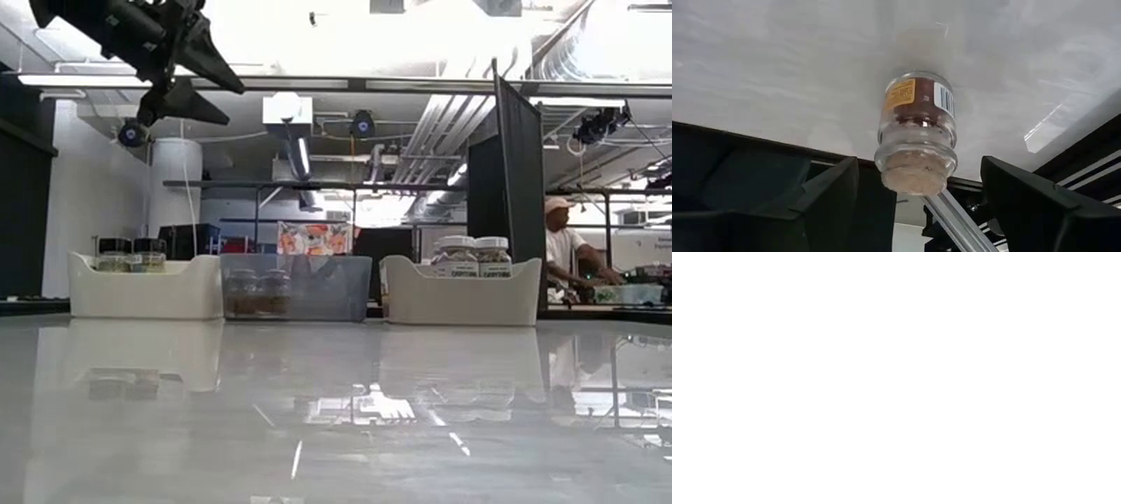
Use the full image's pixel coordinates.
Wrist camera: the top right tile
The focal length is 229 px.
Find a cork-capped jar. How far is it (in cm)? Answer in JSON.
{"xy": [917, 133], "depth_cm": 11.4}
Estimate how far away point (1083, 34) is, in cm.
11.3
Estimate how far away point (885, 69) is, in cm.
14.4
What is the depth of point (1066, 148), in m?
0.187
